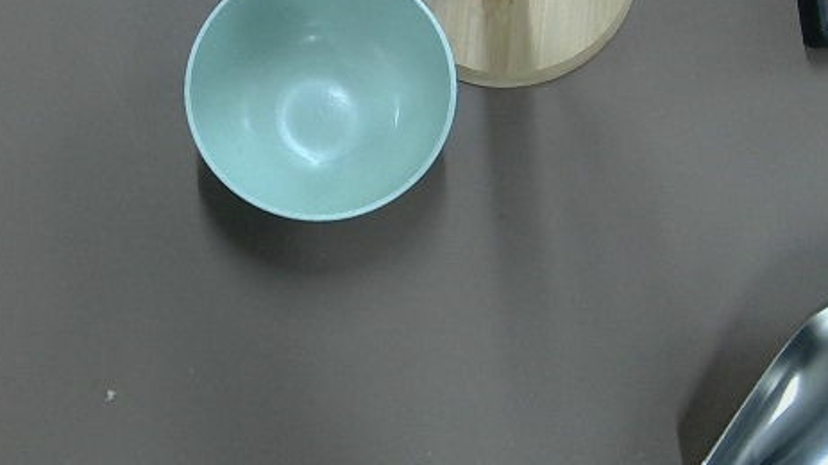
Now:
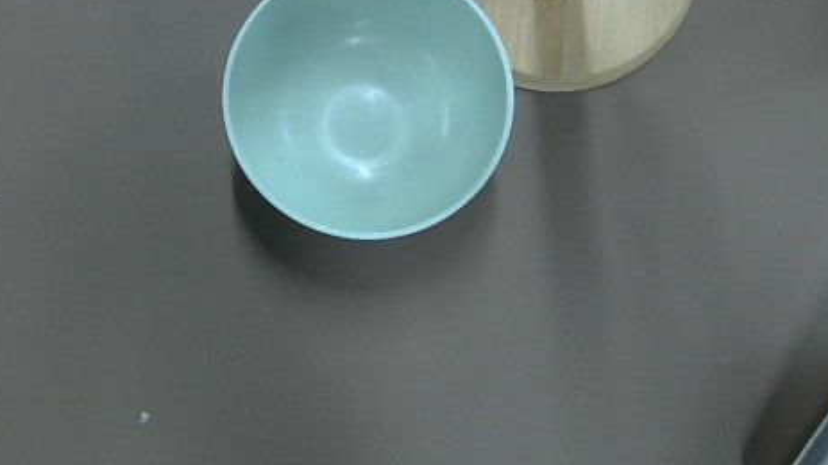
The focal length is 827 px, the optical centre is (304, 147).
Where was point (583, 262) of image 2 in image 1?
[529, 247]
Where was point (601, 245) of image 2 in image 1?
[545, 232]
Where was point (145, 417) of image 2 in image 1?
[112, 395]
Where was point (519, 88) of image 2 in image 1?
[468, 83]
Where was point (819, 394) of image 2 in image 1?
[749, 371]
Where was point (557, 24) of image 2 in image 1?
[503, 23]
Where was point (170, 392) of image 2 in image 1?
[136, 371]
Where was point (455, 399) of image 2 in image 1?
[406, 377]
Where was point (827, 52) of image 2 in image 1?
[759, 50]
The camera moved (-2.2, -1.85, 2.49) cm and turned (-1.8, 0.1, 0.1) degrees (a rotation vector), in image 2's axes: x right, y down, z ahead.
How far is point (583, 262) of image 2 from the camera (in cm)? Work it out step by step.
Same point in image 1: (529, 247)
Lens distortion: small
With the camera's turn undone = (529, 247) rotated by (1.8, -0.1, -0.1) degrees = (527, 220)
Disparity in x = 527 − 583 = -56 px
Pixels from centre = 527 − 304 = 223 px
Depth = (focal length × move right − pixels from centre × move ahead) / disparity = (827 × (-2.2) − 223 × 2.49) / (-56) = (-1819.4 − 555.27) / (-56) = -2374.67 / (-56) = 42.4 cm
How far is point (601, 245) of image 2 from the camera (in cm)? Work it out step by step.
Same point in image 1: (545, 232)
Lens distortion: small
With the camera's turn undone = (545, 232) rotated by (1.8, -0.1, -0.1) degrees = (543, 205)
Disparity in x = 543 − 601 = -58 px
Pixels from centre = 543 − 304 = 239 px
Depth = (focal length × move right − pixels from centre × move ahead) / disparity = (827 × (-2.2) − 239 × 2.49) / (-58) = (-1819.4 − 595.11) / (-58) = -2414.51 / (-58) = 41.6 cm
